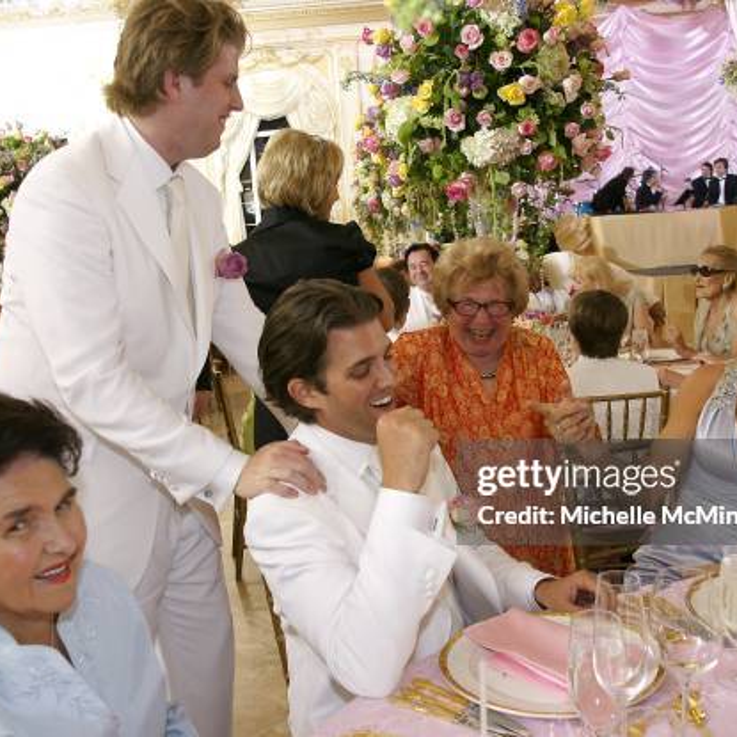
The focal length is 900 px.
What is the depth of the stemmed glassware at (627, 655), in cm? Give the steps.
Opposite edges: (624, 572), (624, 735)
Actual size ≈ 19.0 cm
Apparent size = 735 - 572 = 163 px
Depth = focal length * actual size / apparent size = 900 * 19.0 / 163 = 104.9 cm
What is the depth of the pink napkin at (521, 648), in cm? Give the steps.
Opposite edges: (466, 631), (569, 684)
Actual size ≈ 16.8 cm
Apparent size = sqrt((569 - 466)^2 + (684 - 631)^2) = 116 px
Depth = focal length * actual size / apparent size = 900 * 16.8 / 116 = 130.3 cm
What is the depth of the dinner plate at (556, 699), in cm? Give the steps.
Opposite edges: (441, 655), (662, 678)
Actual size ≈ 30.3 cm
Apparent size = sqrt((662 - 441)^2 + (678 - 655)^2) = 222 px
Depth = focal length * actual size / apparent size = 900 * 30.3 / 222 = 122.8 cm
